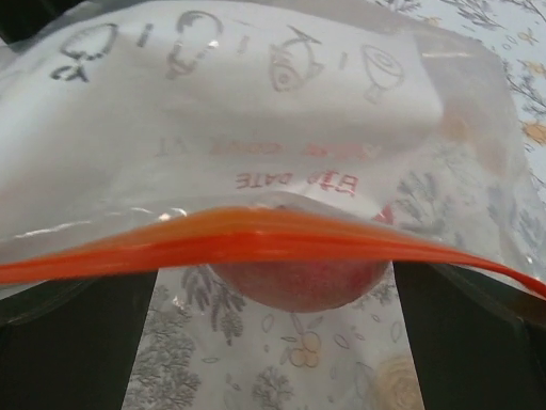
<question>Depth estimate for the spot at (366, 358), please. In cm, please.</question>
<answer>Roughly 19.8 centimetres</answer>
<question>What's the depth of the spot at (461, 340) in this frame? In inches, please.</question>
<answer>Roughly 3.7 inches</answer>
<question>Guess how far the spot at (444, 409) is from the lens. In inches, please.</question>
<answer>Roughly 4.1 inches</answer>
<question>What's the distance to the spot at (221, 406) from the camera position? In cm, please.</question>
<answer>Roughly 18.7 centimetres</answer>
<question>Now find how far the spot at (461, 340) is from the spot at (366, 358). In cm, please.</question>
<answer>Roughly 11.2 centimetres</answer>
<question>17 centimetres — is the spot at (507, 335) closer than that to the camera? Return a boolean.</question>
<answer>True</answer>
